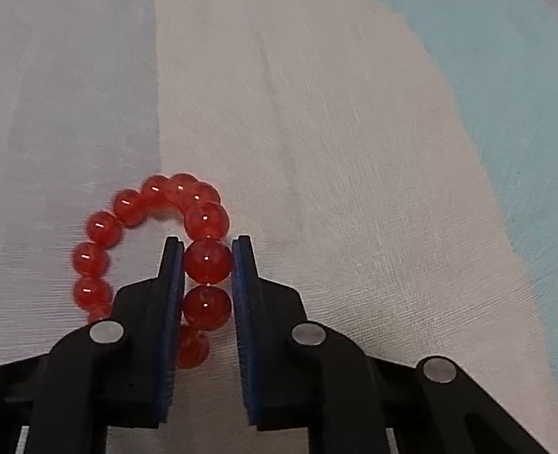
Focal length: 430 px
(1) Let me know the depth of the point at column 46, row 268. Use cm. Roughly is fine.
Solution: 15 centimetres
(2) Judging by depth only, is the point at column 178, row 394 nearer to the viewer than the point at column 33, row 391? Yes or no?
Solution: No
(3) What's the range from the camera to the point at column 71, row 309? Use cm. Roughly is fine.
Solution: 14 centimetres
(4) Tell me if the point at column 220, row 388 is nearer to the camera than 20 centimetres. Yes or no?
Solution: Yes
